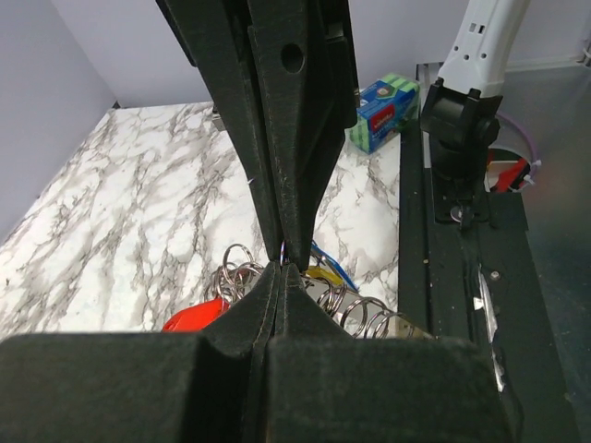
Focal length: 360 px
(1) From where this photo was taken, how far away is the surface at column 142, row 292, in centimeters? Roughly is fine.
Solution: ~53 centimeters
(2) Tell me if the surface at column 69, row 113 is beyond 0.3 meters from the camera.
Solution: Yes
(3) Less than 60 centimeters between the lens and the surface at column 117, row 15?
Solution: No
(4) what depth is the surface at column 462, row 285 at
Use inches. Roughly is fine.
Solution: ~17 inches
